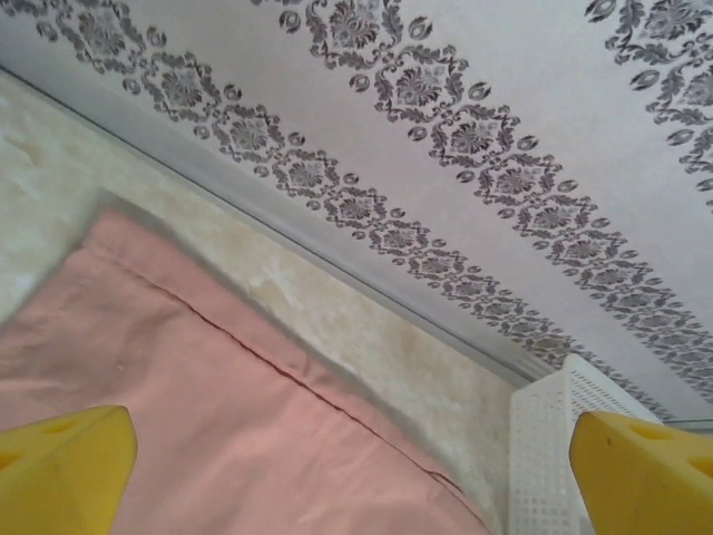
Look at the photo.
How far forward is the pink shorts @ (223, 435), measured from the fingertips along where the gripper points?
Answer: 18.3 cm
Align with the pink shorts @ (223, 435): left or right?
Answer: left
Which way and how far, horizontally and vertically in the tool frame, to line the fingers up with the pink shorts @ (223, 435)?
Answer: 10.2 cm to the left, 19.6 cm down
